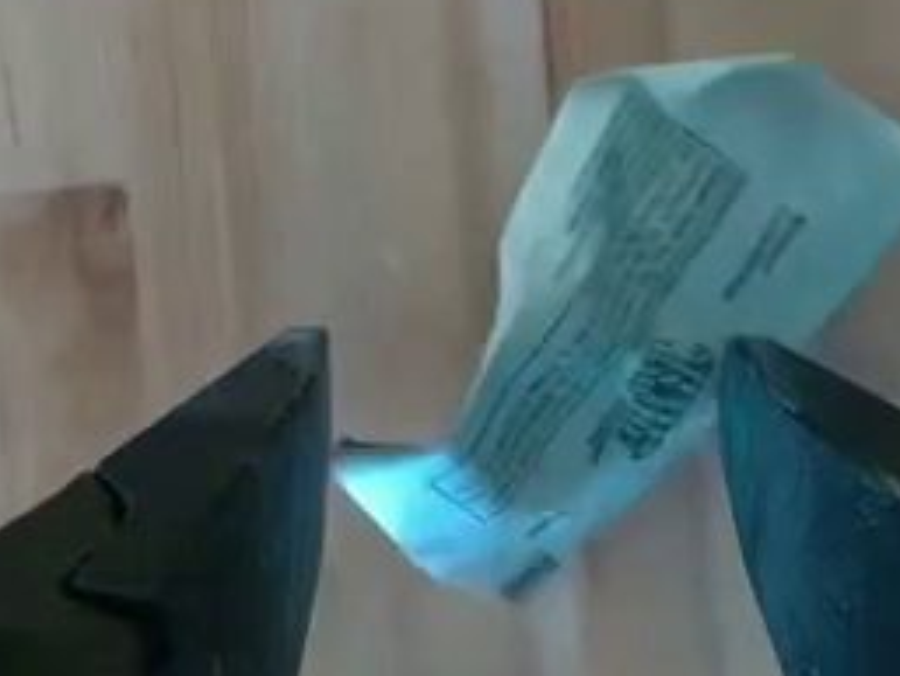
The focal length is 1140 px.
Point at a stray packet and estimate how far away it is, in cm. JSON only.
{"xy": [730, 187], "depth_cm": 11.3}
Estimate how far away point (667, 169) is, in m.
0.112
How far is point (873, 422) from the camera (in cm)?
8.5
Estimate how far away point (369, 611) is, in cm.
12.5
